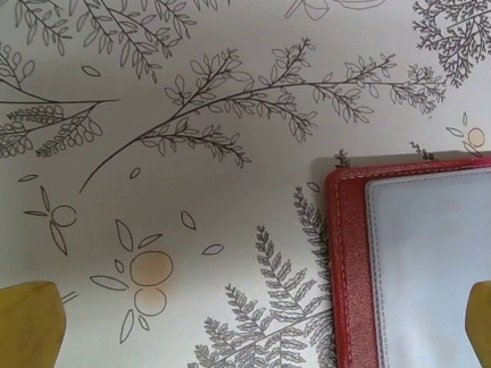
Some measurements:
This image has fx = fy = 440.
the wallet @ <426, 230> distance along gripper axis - 5.6 cm
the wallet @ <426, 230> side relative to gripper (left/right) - Right
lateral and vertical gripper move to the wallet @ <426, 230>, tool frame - Right by 5.2 cm and down by 2.6 cm
